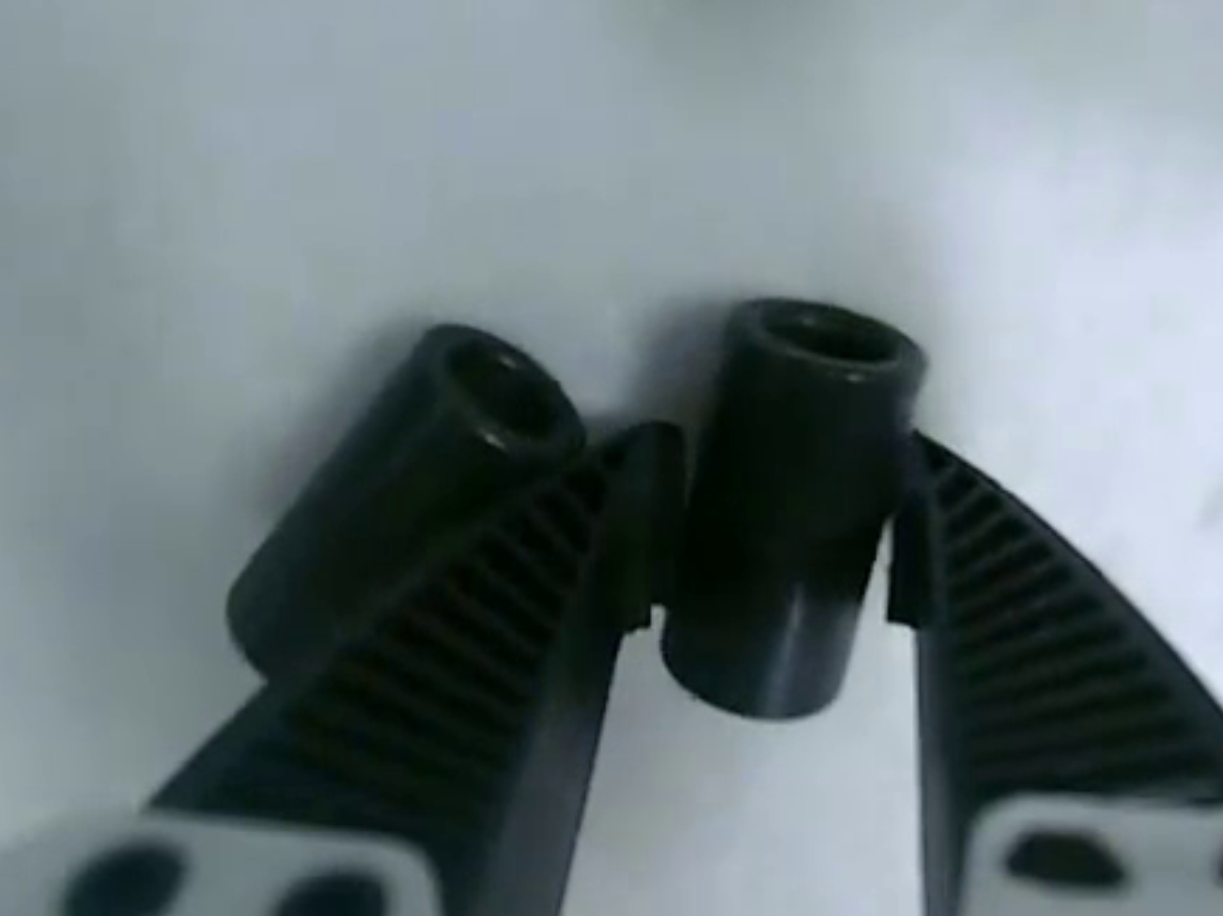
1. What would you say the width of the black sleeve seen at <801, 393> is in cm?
~1.7 centimeters
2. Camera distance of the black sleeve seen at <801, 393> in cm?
~10.4 centimeters
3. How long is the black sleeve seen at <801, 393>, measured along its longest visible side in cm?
~3.7 centimeters
